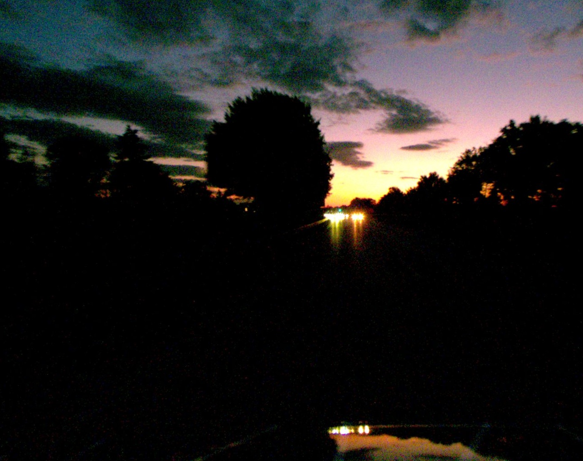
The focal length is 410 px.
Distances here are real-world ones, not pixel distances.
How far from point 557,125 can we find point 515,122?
9.38 metres

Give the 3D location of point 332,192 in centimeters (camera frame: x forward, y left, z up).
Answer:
(6652, -742, 633)

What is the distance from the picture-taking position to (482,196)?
2243 inches

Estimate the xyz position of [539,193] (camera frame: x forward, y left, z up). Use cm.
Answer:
(4301, -2844, 421)

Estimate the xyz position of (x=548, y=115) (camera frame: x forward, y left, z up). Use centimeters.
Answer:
(4592, -3178, 1405)

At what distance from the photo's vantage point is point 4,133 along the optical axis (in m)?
43.9

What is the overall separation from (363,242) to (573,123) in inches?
1212

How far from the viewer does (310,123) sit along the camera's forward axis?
36.0m

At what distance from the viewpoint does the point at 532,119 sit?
146 feet

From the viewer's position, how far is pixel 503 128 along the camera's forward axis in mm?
47619

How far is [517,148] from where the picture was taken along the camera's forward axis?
4443cm

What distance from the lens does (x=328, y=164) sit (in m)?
52.4

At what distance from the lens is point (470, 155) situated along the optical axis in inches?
2353

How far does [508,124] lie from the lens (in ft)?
156
